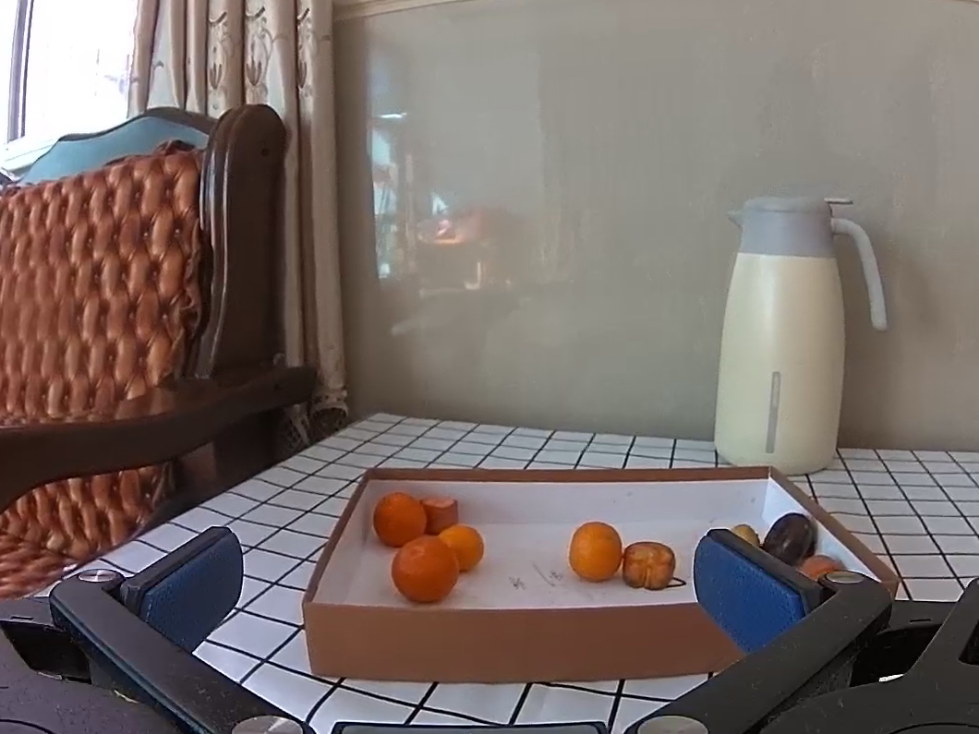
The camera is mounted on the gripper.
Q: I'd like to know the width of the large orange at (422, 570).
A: In reality, the large orange at (422, 570) is 4.2 cm wide.
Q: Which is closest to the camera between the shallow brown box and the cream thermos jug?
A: From the camera's viewpoint, the closer of the shallow brown box and the cream thermos jug is the shallow brown box.
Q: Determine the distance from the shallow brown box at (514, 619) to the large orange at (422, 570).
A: The distance separating the shallow brown box at (514, 619) and the large orange at (422, 570) is roughly 9.8 cm.
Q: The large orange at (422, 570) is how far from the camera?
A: The camera is separated from the large orange at (422, 570) by 41.6 cm.
